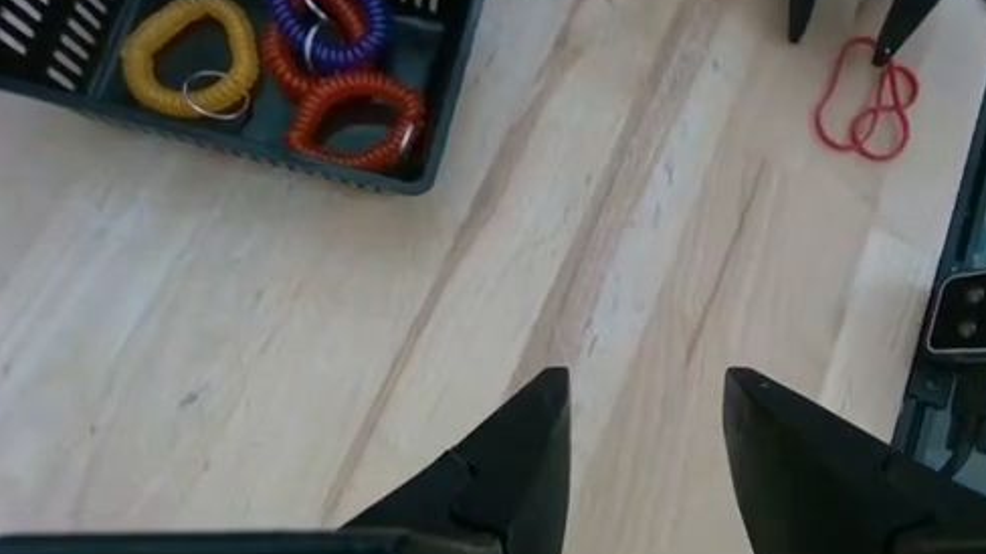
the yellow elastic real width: 5.2cm
